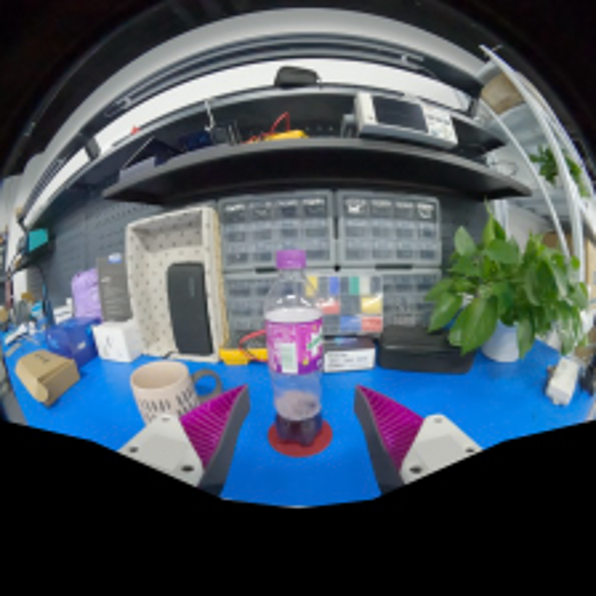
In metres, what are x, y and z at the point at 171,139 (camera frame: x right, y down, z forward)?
(-0.413, -0.511, 0.533)

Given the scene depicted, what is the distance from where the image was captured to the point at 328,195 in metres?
0.493

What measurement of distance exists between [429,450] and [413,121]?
47.8cm

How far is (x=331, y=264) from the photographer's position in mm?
527

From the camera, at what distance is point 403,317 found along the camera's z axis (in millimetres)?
555

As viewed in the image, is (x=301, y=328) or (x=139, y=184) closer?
(x=301, y=328)

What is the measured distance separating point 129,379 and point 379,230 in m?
0.671

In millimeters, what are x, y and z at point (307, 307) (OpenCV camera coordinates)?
(8, 10, 221)

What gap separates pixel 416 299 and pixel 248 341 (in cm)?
42.6

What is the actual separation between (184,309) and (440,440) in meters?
0.518

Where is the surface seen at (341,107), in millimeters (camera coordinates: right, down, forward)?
(119, -526, 474)

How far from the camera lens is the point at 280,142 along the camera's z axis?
360mm

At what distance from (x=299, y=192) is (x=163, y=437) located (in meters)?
0.524

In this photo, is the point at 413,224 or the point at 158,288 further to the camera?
the point at 158,288

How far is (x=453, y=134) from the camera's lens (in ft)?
0.950

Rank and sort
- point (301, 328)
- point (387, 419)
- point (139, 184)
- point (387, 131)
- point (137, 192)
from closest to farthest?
point (387, 419), point (301, 328), point (387, 131), point (139, 184), point (137, 192)

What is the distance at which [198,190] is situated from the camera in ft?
2.112

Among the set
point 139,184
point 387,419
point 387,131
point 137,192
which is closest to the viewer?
point 387,419

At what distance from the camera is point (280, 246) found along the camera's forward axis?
21.07 inches

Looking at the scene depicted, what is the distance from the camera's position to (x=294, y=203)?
50.7cm

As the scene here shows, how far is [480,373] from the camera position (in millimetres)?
349

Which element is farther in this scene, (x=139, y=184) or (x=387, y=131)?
(x=139, y=184)

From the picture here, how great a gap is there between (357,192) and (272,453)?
0.531m
